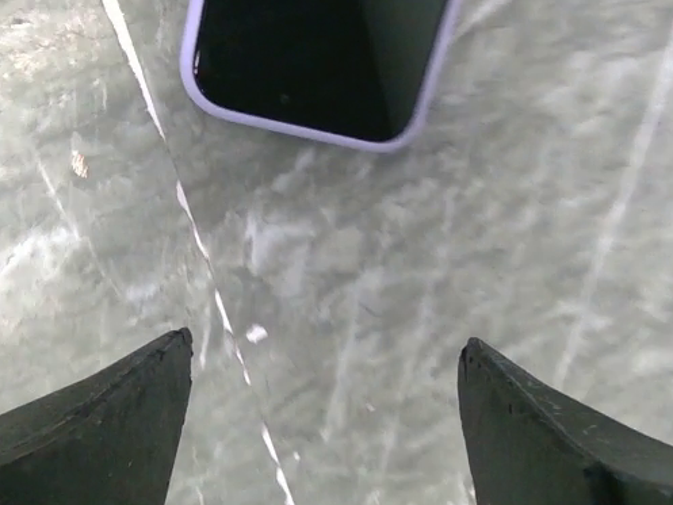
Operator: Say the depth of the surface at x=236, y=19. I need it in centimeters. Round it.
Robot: Roughly 17 centimeters.
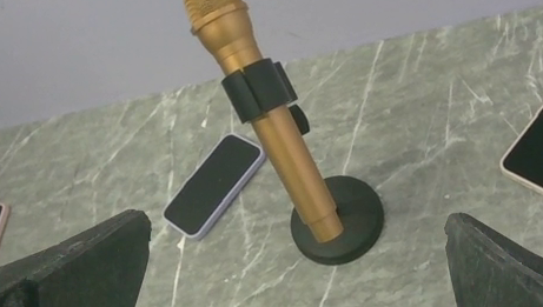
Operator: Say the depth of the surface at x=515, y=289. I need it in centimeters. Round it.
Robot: Roughly 9 centimeters.
